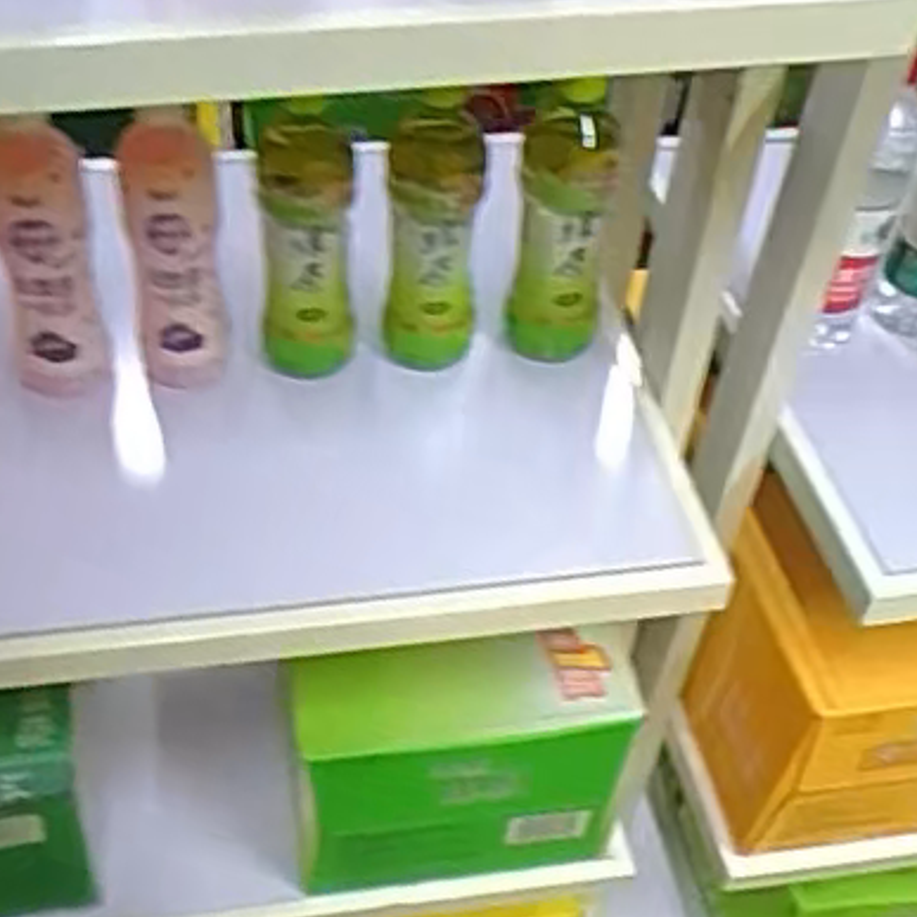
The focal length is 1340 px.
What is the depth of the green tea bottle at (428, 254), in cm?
91.4
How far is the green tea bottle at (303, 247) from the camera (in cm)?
90.0
